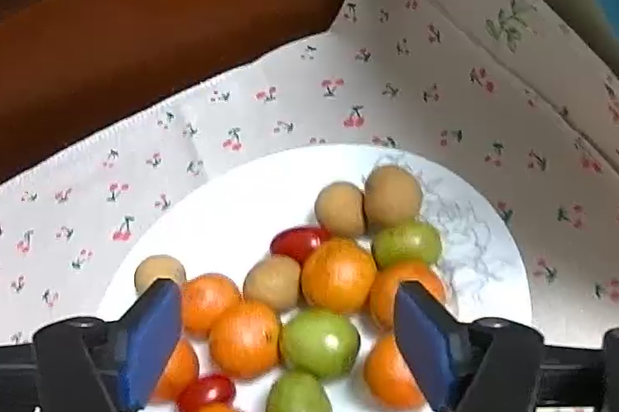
**Vertical direction only, in the image: which way is the white plate at <221, 228> from the cherry tomato at <208, 389>, up or down?
a) down
b) up**
b

**Given a maximum jaw aperture of 2 in, is the orange at <336, 273> too wide to be grasped between the jaws?
a) No
b) Yes**
a

**Starting from the cherry tomato at <208, 389>, which way in the image do you go to reach the orange at <336, 273>: up or down?
a) down
b) up**
b

**Which horizontal direction in the frame leads the orange at <336, 273> to the cherry tomato at <208, 389>?
a) right
b) left**
b

**Using the orange at <336, 273> as the anchor, say whether the white plate at <221, 228> is right or left of it in the image.
a) right
b) left**
b

